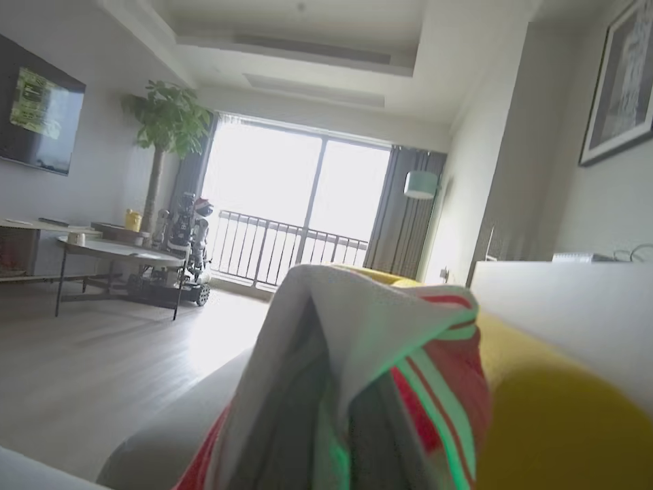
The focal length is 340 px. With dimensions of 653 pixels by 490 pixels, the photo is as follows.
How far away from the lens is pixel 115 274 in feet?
9.960

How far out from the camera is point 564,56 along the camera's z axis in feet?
5.863

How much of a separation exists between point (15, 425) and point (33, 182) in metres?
2.137

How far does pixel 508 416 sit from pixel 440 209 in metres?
2.954

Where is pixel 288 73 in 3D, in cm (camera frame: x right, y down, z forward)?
(-37.8, -172.6, 352.3)

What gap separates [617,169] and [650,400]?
1.005m

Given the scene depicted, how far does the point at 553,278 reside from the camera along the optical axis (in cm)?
98.3

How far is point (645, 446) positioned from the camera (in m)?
0.433

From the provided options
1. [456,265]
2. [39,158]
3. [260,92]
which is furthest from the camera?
[260,92]

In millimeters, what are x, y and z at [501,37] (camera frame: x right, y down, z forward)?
(1152, -1365, 2265)

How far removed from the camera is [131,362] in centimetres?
168.2

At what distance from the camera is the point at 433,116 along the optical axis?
3.655 meters

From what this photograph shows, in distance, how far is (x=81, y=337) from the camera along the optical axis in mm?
1825

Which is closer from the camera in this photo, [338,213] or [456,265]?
[456,265]

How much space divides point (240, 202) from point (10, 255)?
2.458 meters

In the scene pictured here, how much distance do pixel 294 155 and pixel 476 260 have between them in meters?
3.009

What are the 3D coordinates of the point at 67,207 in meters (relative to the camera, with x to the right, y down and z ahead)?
(-2.163, -0.310, 2.814)

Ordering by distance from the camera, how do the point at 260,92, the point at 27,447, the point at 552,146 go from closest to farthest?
1. the point at 27,447
2. the point at 552,146
3. the point at 260,92

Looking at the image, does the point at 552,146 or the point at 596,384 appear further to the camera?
the point at 552,146

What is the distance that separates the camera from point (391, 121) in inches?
151.74

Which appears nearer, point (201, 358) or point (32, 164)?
point (201, 358)

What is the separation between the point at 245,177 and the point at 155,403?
3367 millimetres

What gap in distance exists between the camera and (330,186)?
4.200 meters
